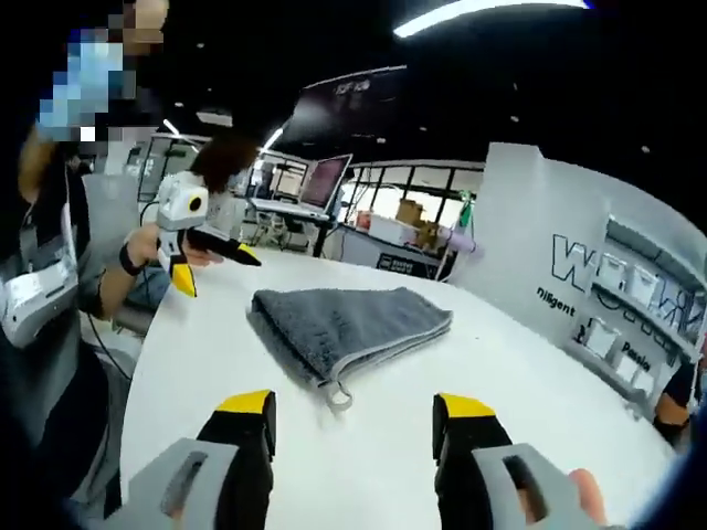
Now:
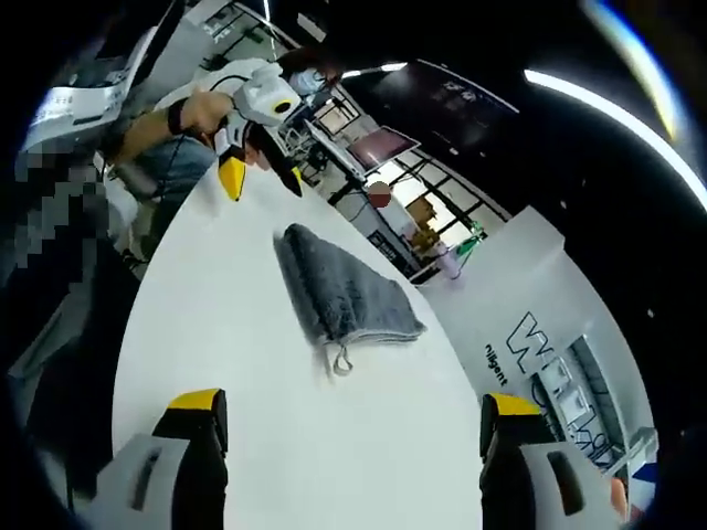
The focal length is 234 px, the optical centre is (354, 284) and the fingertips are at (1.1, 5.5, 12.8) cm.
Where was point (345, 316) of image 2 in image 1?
[326, 349]
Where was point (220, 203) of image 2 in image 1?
[186, 306]
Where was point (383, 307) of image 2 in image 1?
[388, 319]
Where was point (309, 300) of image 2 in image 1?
[289, 352]
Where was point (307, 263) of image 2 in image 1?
[276, 319]
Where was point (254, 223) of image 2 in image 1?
[226, 308]
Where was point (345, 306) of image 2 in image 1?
[325, 340]
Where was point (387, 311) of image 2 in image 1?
[394, 321]
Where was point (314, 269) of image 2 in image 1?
[282, 322]
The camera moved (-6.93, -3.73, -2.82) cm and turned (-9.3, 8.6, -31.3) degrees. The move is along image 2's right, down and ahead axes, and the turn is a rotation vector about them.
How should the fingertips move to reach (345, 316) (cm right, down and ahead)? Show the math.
Match in image 1: (326, 349)
Lens distortion: small
Corrected for the turn = (326, 349) rotated by (9.3, -8.6, 31.3) degrees = (272, 279)
Shift in x = 272 - 345 = -73 px
Pixels from centre = 272 - 354 = -82 px
Depth = (focal length × move right - pixels from centre × move ahead) / shift = (234 × (-6.93) - (-82) × (-2.82)) / (-73) = (-1621.62 - 231.24) / (-73) = -1852.86 / (-73) = 25.4 cm
Right of the camera = (x - centre x) × depth / focal length = (345 - 354) × 25.4 / 234 = -1.0 cm
Down from the camera = (y - centre y) × depth / focal length = (316 - 284) × 25.4 / 234 = 3.5 cm
Offset = (right, down, depth) - fingertips = (-1.0, 3.5, 25.4) - (1.1, 5.5, 12.8) = (-2.1, -2.0, 12.6) cm
Between the fingers? no
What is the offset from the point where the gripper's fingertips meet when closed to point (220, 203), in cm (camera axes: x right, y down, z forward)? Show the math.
Match in image 1: (186, 306)
Lens distortion: too large to triangulate
Depth by eye ≈ 23.6 cm
Right of the camera ≈ -16.3 cm
Down from the camera ≈ -9.8 cm
Offset = (right, down, depth) - fingertips = (-16.3, -9.8, 23.6) - (1.1, 5.5, 12.8) = (-17.4, -15.3, 10.8) cm
Between the fingers? no
